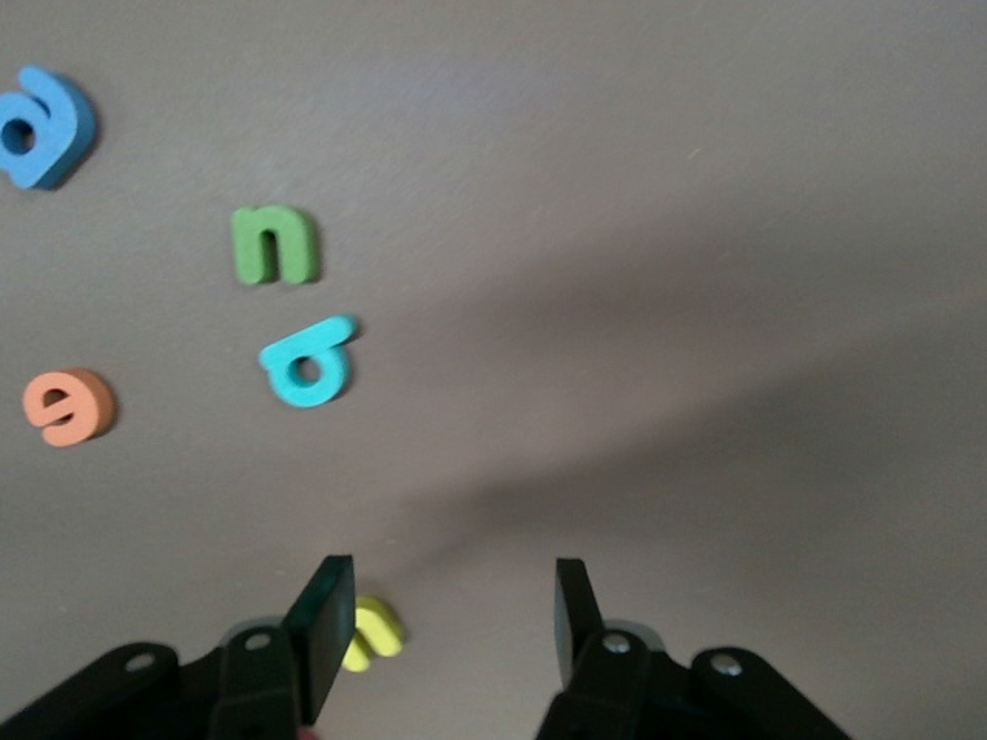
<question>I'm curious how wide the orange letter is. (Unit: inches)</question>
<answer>1.1</answer>
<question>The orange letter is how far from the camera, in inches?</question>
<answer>7.8</answer>
